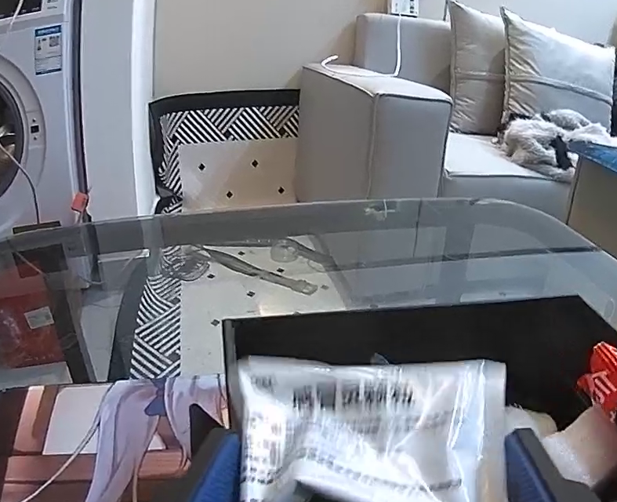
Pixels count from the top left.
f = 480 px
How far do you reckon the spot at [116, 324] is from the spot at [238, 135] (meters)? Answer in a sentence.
From the spot at [116, 324] to the spot at [238, 135] it is 1.429 meters.
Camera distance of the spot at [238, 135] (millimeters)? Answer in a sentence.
The camera sees the spot at [238, 135] at a depth of 1665 millimeters.
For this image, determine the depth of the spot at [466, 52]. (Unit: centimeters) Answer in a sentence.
In camera coordinates, the spot at [466, 52] has a depth of 143.6 centimeters.
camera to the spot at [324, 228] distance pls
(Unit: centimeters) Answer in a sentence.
The camera sees the spot at [324, 228] at a depth of 51.3 centimeters.
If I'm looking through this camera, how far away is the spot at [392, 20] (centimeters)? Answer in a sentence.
From the lens, the spot at [392, 20] is about 147.7 centimeters away.
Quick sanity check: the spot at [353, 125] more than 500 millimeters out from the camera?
Yes
